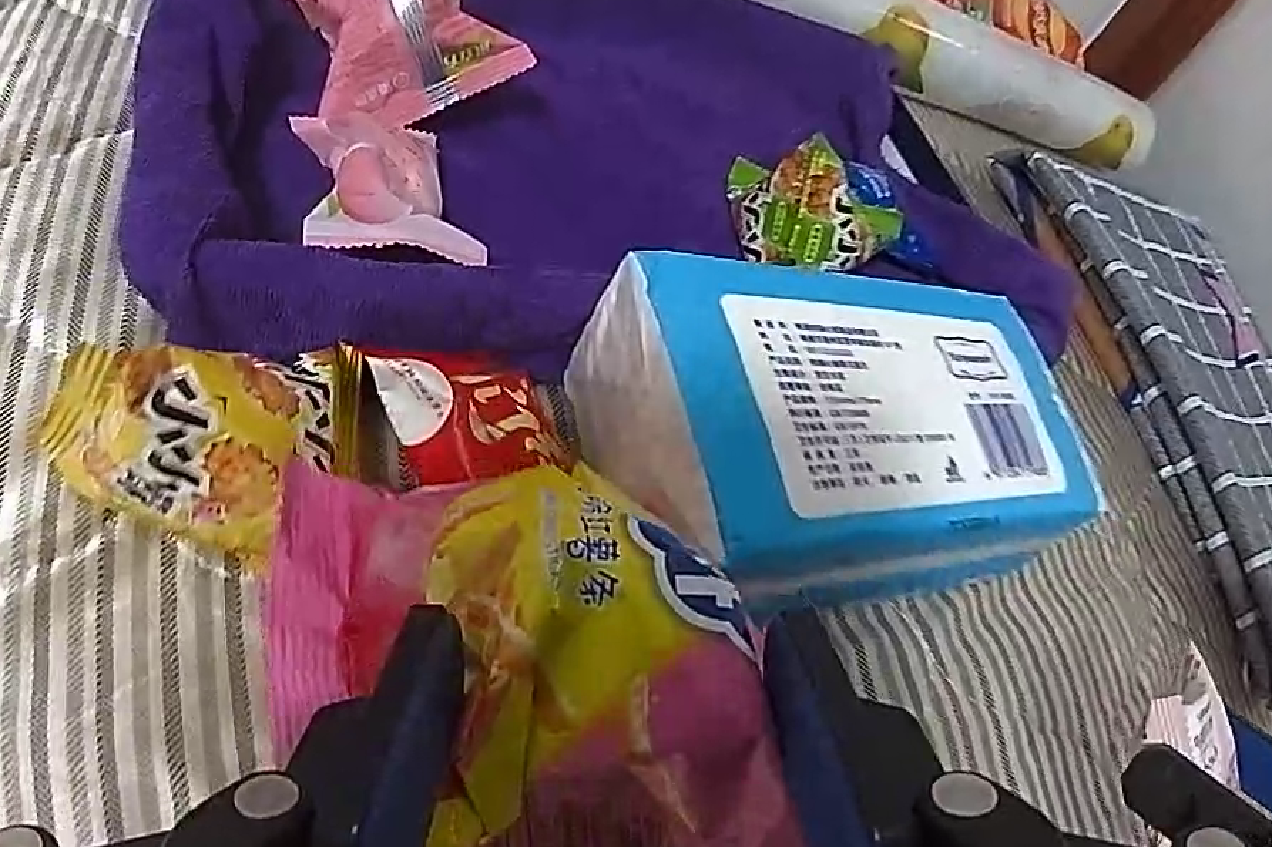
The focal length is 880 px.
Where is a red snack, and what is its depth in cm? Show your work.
Position in the image: (472, 423)
Endpoints: (386, 425), (539, 397)
Size in pixels = √((539 - 386)² + (425 - 397)²) = 156 px
Actual size ≈ 4.0 cm
Depth = focal length × actual size / size in pixels = 880 × 4.0 / 156 = 22.6 cm
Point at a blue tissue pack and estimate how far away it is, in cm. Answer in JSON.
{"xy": [842, 402], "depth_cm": 22.2}
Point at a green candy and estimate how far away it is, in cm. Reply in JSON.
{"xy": [806, 202], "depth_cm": 29.0}
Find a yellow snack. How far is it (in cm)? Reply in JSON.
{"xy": [173, 444], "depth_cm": 15.6}
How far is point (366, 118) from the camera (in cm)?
25.2
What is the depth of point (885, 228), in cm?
33.1
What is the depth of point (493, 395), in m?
0.218
